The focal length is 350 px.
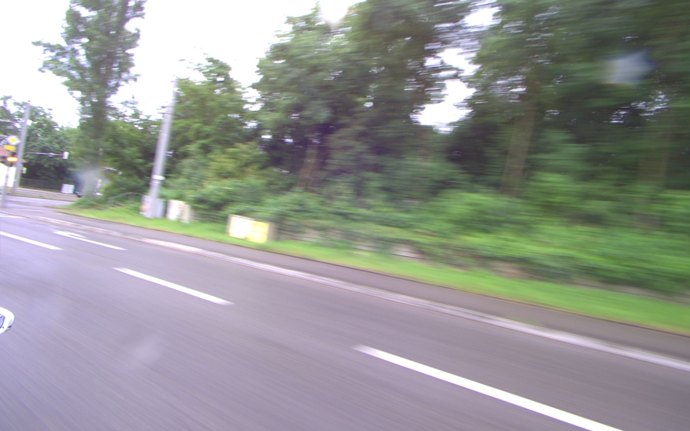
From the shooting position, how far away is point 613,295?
9.21 m

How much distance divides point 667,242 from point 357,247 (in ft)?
30.8

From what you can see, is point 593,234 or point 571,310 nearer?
point 571,310

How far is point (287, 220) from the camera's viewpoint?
52.0ft

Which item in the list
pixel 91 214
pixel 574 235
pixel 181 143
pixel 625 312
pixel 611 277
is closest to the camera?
pixel 625 312

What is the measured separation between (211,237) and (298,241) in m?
3.61

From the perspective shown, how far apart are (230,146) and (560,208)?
23.5 metres

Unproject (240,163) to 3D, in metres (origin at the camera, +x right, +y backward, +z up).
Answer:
(-7.26, -24.25, 4.05)

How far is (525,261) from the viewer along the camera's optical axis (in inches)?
415

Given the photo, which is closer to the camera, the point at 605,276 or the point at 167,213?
the point at 605,276

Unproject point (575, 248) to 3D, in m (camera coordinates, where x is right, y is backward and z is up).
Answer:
(6.44, -9.95, -0.64)

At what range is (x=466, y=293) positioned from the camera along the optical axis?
30.8 ft

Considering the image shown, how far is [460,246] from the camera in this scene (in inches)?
454

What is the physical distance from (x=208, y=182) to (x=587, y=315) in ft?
65.9

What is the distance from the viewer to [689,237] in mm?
9779

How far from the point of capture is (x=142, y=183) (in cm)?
2838

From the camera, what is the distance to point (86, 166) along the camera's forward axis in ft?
88.6

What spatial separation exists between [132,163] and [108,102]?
4707mm

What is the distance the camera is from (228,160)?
2362 centimetres

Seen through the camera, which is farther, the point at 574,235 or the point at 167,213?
the point at 167,213

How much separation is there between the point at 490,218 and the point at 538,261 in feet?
7.46

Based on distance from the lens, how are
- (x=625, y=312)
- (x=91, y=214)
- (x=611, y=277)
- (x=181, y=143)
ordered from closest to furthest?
1. (x=625, y=312)
2. (x=611, y=277)
3. (x=91, y=214)
4. (x=181, y=143)

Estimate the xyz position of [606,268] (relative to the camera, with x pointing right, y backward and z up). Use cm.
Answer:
(690, -942, -110)
